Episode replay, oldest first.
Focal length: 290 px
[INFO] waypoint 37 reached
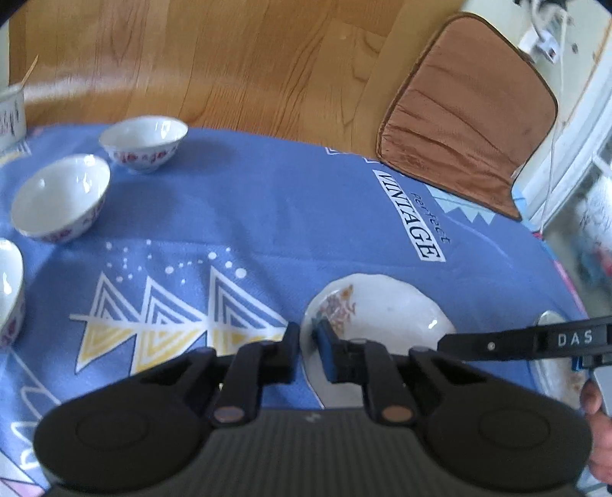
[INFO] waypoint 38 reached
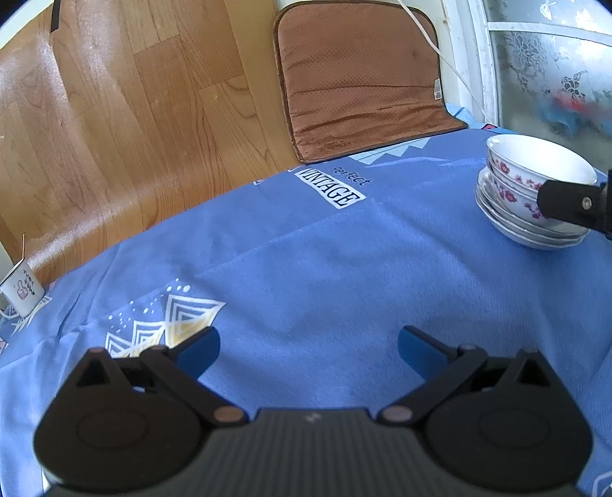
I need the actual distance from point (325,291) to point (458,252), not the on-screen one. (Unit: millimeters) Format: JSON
{"estimate_mm": 109}

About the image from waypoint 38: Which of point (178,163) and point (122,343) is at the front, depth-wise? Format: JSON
{"estimate": "point (122,343)"}

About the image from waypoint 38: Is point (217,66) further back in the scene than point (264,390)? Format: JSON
{"estimate": true}

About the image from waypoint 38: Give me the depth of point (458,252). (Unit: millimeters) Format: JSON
{"estimate_mm": 203}

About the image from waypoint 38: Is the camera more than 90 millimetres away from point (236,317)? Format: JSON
{"estimate": true}

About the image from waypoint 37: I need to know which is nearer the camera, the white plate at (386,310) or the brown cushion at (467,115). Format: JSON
{"estimate": "white plate"}

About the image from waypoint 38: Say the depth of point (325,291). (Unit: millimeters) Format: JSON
{"estimate_mm": 210}

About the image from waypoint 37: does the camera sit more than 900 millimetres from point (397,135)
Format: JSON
{"estimate": false}

